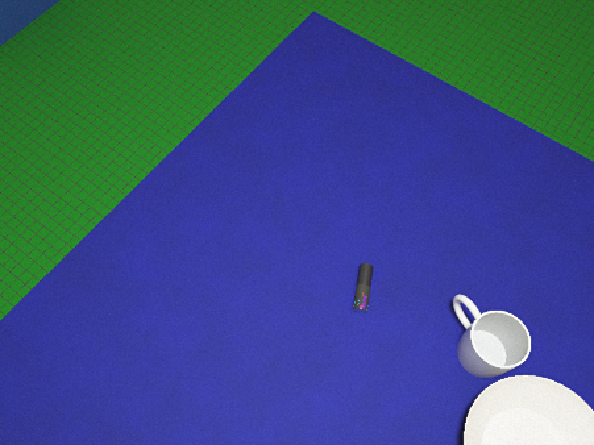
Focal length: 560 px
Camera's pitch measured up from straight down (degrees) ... 28
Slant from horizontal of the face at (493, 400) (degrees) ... 49
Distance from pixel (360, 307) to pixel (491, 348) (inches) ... 7.5
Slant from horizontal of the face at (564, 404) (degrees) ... 51
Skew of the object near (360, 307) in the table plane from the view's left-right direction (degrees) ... 80
